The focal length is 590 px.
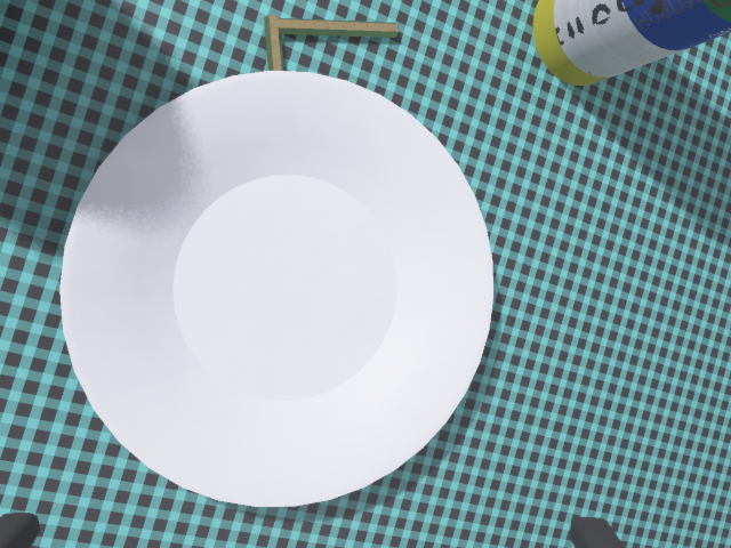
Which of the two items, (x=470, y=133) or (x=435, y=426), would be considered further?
(x=470, y=133)

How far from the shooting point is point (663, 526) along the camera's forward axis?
0.30 m

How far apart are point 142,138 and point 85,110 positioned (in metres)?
0.03

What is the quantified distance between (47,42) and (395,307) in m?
0.16

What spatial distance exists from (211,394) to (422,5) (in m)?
0.18

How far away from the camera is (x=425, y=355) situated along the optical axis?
9.48 inches

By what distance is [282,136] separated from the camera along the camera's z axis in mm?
220

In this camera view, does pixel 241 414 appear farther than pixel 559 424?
No

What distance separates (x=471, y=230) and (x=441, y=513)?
12.6 cm

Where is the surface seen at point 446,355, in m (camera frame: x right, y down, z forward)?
(0.032, 0.033, 0.239)

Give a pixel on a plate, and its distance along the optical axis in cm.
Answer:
(276, 289), 22.9 cm

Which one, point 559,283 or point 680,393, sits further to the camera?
point 680,393

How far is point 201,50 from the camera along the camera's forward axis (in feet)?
0.72

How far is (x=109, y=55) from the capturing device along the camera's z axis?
21.0 centimetres

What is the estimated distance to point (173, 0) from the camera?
0.22 metres

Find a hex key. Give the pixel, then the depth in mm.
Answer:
(318, 29), 228 mm

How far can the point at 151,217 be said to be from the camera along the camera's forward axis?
20.7 cm

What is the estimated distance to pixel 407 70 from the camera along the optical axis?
0.24 m

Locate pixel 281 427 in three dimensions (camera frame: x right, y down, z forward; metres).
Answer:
(-0.032, 0.059, 0.228)
